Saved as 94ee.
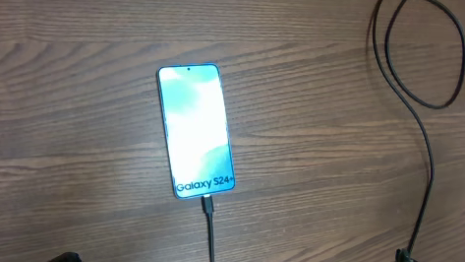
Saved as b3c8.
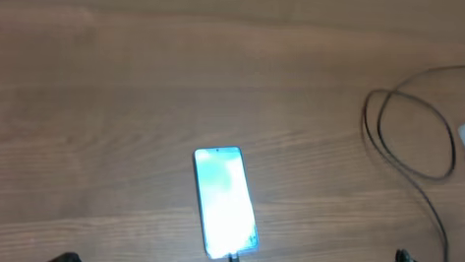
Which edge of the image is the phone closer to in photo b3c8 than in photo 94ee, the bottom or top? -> bottom
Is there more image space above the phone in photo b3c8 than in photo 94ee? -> yes
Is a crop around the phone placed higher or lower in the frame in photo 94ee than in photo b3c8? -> higher
